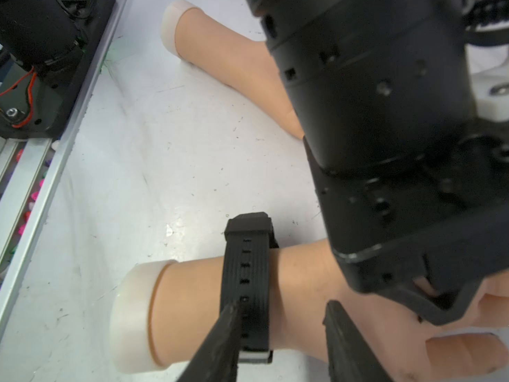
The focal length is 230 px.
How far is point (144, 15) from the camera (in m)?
0.285
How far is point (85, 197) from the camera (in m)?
0.193
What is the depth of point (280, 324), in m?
0.113
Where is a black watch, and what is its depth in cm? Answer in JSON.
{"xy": [249, 229], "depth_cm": 12.3}
